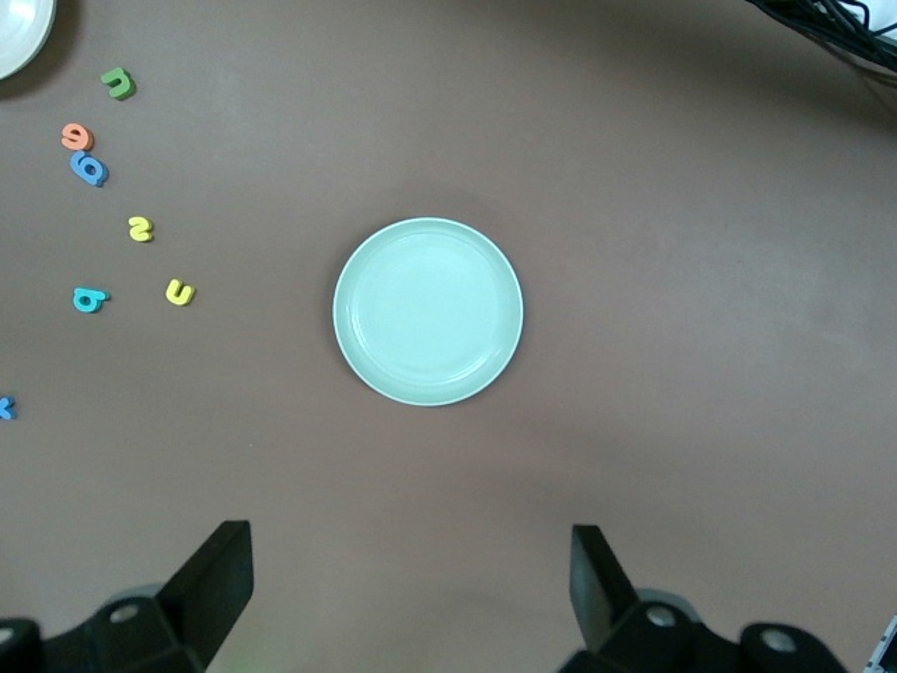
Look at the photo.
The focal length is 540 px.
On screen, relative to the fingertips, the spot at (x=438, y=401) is higher.
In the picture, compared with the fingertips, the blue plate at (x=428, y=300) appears higher.
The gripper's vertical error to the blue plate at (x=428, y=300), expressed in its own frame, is 2 inches up.
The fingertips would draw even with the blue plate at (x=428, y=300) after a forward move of 17 inches.
